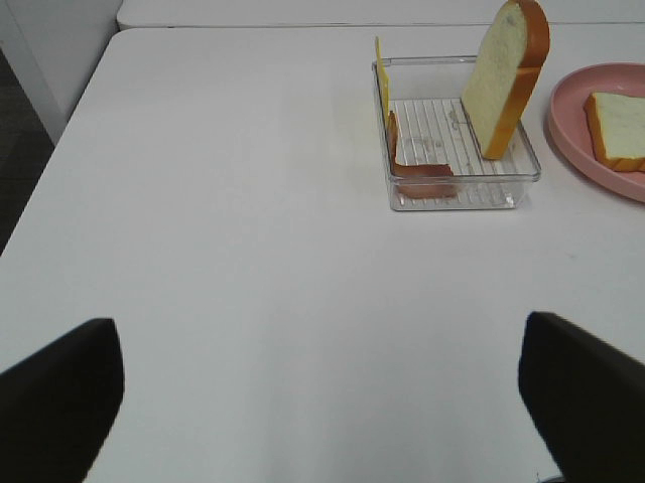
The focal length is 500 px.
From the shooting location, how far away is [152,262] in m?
0.430

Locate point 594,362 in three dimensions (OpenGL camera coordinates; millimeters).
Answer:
(51, -27, -94)

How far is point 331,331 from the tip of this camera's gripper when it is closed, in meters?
0.272

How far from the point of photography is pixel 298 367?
36.7 centimetres

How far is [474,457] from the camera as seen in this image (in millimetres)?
328

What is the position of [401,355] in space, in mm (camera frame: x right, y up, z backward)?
(61, -102, -373)

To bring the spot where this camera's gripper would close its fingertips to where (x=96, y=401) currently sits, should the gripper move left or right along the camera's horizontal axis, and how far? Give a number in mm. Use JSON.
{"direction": "left", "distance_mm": 48}

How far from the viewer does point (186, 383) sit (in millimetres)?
360

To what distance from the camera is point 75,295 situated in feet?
1.342

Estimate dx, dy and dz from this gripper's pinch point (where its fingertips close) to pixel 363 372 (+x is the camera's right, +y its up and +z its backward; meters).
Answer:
(0.031, -0.081, -0.244)

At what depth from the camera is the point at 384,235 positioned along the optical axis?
17.72 inches

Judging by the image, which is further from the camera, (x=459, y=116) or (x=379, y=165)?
(x=459, y=116)

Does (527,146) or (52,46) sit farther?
(52,46)

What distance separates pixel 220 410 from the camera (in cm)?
34.8

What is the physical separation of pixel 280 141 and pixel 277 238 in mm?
134

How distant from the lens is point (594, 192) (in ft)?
1.590

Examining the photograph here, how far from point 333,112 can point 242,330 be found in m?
0.285

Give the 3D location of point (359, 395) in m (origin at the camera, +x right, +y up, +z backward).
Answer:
(0.027, -0.125, -0.354)

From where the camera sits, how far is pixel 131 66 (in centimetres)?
62.2

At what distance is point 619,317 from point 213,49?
0.540 meters

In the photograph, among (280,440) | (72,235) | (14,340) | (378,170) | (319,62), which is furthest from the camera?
(319,62)

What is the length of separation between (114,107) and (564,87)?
508 mm

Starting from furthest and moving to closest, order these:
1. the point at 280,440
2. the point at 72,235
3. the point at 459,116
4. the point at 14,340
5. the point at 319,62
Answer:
the point at 319,62 → the point at 459,116 → the point at 72,235 → the point at 14,340 → the point at 280,440

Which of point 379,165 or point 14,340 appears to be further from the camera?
point 379,165

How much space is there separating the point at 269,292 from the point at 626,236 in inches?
12.62

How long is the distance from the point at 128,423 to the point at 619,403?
1.090 ft

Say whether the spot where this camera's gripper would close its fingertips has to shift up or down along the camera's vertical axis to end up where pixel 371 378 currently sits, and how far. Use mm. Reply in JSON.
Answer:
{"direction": "down", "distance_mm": 84}
